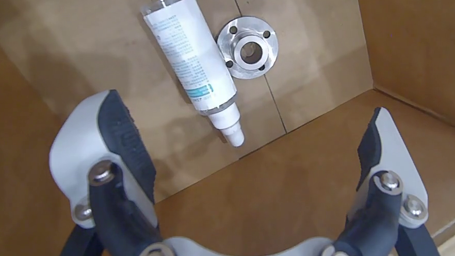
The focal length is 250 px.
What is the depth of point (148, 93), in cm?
22.1
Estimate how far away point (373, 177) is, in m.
0.08
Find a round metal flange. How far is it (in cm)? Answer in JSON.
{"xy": [254, 47], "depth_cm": 22.6}
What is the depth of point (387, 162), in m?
0.09
